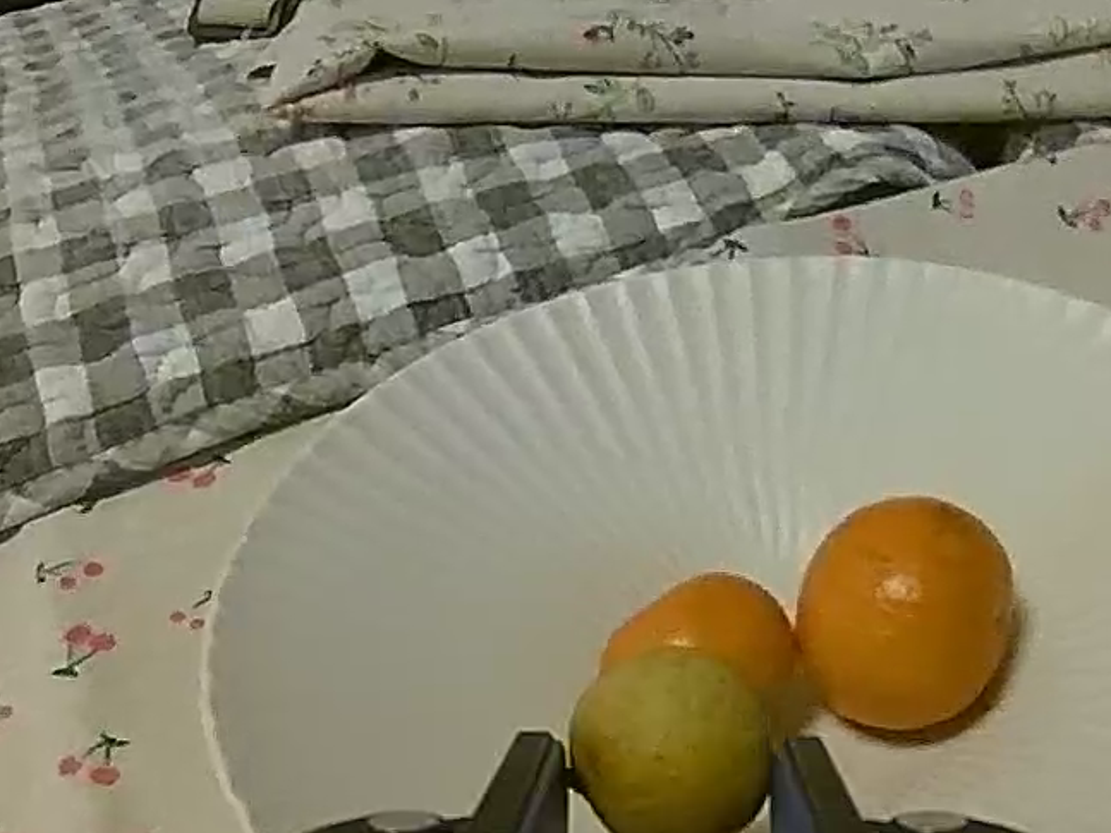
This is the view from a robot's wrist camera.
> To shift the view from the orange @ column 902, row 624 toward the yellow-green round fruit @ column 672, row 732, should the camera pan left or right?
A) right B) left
B) left
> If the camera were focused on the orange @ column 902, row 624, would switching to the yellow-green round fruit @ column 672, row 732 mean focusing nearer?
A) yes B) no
A) yes
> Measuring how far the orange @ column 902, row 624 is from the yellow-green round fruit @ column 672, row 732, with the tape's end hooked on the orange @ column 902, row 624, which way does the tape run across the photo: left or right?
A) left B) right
A) left
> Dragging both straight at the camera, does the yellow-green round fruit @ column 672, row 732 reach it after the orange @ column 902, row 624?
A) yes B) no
B) no
